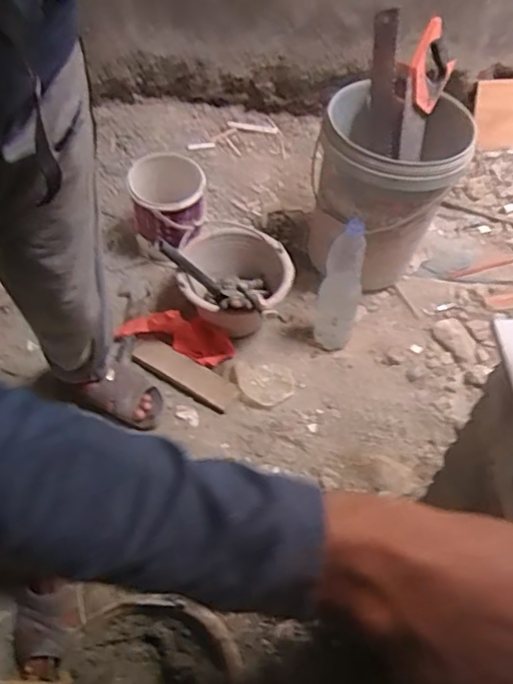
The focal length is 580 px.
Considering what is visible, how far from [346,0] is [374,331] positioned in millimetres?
882

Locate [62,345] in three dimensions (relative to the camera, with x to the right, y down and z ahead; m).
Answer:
(-0.346, 0.008, 1.006)

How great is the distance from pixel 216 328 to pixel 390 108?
63.1cm

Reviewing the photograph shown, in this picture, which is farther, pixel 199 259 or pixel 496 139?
pixel 496 139

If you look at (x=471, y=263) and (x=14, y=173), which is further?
(x=471, y=263)

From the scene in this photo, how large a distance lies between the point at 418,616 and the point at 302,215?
59.84 inches

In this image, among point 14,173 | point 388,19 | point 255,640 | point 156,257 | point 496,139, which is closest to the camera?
point 14,173

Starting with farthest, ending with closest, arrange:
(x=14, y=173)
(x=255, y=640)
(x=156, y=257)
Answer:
(x=156, y=257)
(x=255, y=640)
(x=14, y=173)

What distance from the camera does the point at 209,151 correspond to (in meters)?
1.788

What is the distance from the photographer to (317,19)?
1.631 metres

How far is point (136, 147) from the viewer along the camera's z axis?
1.764 metres

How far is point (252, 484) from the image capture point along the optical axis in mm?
243

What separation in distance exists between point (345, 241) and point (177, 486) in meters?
1.045

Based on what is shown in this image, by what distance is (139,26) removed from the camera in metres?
1.648

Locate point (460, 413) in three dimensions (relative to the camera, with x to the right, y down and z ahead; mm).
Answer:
(447, 162, 1297)

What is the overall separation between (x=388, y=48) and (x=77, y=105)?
94.8 centimetres

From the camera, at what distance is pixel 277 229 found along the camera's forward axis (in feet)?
5.405

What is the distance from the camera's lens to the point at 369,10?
161.0 cm

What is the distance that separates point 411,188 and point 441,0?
797 millimetres

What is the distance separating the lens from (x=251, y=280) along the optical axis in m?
1.419

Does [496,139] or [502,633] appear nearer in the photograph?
[502,633]

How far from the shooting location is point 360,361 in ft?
4.514

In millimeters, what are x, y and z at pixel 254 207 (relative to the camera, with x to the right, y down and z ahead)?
(-9, -386, 1699)
